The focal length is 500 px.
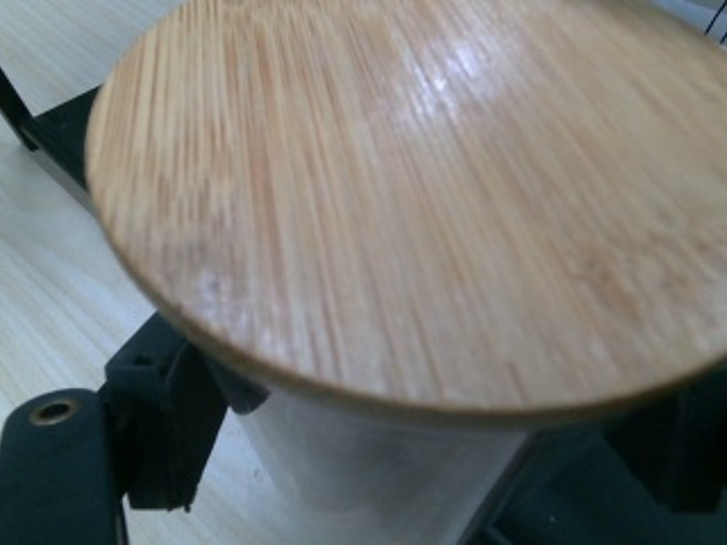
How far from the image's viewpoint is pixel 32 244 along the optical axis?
20.4 cm

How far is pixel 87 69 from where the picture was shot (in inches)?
10.95

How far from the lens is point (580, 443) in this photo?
0.149m

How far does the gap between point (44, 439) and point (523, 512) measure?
0.422ft

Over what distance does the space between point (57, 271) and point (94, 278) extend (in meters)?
0.016

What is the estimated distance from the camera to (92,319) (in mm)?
184

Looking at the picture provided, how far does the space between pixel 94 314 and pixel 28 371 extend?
0.029 meters

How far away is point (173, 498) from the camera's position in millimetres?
69

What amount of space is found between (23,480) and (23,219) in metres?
0.201

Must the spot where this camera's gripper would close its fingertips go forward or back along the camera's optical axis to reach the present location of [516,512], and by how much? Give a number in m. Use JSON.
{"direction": "forward", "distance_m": 0.030}

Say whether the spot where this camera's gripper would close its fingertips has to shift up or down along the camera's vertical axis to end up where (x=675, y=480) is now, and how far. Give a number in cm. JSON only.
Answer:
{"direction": "down", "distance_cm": 2.3}

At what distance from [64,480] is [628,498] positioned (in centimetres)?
15.0

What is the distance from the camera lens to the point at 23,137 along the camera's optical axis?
232mm

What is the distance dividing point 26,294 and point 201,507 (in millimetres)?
112

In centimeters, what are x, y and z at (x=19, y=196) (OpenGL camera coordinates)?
(-15.6, 3.5, -22.0)

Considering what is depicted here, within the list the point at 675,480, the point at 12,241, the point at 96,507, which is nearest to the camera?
the point at 96,507

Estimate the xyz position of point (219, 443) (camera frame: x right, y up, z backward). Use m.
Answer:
(-0.047, -0.056, -0.159)

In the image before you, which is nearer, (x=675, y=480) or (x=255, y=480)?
(x=675, y=480)

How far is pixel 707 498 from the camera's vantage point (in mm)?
70

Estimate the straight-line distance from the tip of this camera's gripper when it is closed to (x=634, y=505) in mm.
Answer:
100

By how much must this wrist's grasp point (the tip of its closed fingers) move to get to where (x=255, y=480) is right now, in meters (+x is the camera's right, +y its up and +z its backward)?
(-0.041, -0.058, -0.040)

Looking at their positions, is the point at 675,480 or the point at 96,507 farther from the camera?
the point at 675,480

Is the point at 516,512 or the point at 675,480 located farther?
the point at 516,512

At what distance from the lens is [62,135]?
0.225m

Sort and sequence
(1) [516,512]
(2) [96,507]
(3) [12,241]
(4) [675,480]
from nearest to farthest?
(2) [96,507], (4) [675,480], (1) [516,512], (3) [12,241]

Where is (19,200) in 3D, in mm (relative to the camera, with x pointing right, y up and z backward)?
(-155, 32, -218)

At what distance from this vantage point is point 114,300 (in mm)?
189
